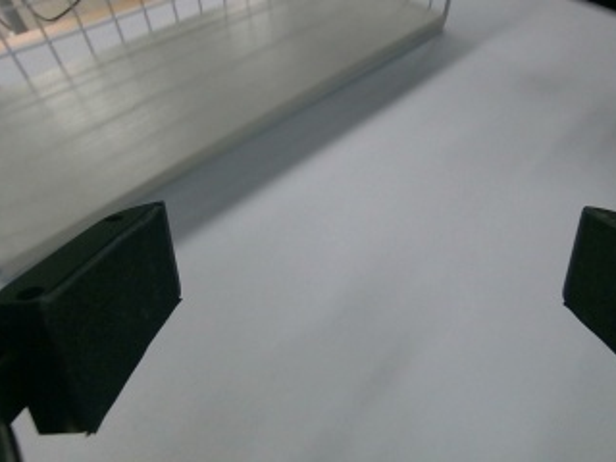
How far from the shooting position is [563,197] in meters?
0.26

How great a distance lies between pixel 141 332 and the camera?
8.4cm

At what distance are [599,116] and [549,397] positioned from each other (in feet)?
0.79

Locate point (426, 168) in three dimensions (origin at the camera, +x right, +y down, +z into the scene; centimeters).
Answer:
(8.0, -4.2, 27.3)

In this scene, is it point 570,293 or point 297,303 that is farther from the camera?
point 297,303

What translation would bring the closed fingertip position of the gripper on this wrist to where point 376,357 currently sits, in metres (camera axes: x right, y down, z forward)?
(0.013, 0.054, 0.085)

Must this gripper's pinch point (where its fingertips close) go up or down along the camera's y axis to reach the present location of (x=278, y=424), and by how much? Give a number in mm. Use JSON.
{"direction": "down", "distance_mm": 77}

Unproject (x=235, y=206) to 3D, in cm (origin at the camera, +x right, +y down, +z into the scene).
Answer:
(-4.3, -1.5, 25.7)

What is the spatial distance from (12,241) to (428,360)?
0.22 meters

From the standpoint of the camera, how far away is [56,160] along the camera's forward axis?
26.3 cm

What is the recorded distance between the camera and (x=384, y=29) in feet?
1.18

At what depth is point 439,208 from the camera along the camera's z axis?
252 millimetres

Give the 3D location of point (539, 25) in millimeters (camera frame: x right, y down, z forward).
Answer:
(234, -207, 400)

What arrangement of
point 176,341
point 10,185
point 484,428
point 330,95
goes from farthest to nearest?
point 330,95
point 10,185
point 176,341
point 484,428

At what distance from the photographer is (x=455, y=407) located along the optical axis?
0.18 meters

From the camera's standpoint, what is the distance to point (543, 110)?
31.1 centimetres

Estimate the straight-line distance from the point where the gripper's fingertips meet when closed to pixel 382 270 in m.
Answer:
0.12

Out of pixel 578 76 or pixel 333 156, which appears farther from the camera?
pixel 578 76

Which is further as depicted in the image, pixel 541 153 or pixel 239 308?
pixel 541 153

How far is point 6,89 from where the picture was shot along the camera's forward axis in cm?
30.9

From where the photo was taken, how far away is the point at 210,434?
178 mm

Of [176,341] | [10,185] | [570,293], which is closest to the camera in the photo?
[570,293]

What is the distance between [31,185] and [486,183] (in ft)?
0.90

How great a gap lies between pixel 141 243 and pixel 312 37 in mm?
320

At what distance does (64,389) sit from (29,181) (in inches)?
9.02

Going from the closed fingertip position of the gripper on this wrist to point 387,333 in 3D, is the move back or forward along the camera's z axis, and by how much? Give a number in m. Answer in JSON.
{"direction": "forward", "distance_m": 0.093}

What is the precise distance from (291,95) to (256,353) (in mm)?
187
